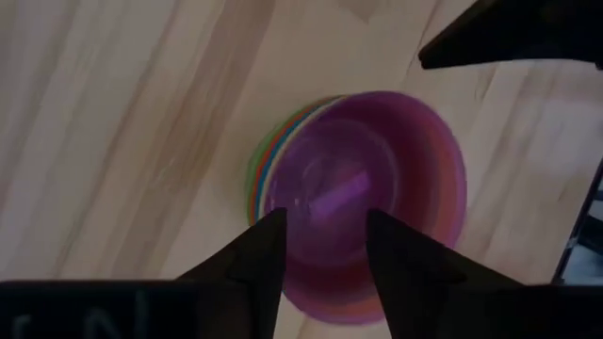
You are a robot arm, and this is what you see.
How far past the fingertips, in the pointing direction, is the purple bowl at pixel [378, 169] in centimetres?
8.5 cm

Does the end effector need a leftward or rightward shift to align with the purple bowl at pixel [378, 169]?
right

